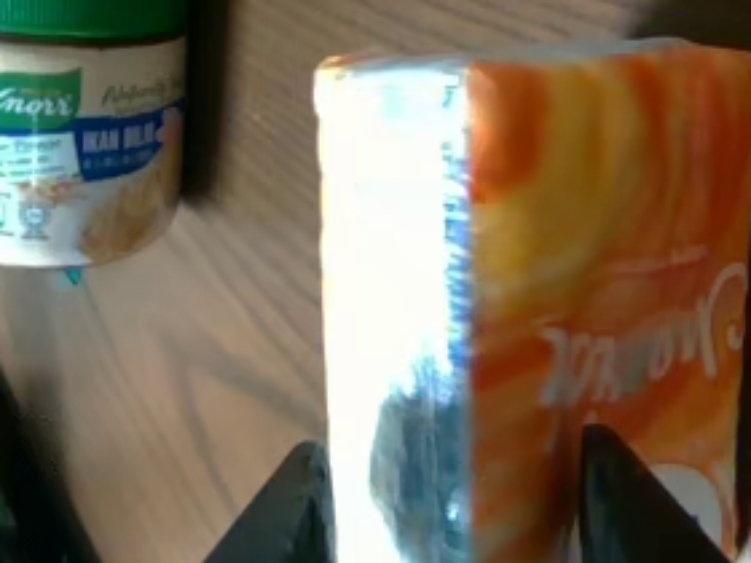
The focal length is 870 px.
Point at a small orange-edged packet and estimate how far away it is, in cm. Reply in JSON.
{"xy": [540, 167], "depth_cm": 8.4}
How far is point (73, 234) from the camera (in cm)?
21.3
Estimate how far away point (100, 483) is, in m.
0.365
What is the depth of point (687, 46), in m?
0.102
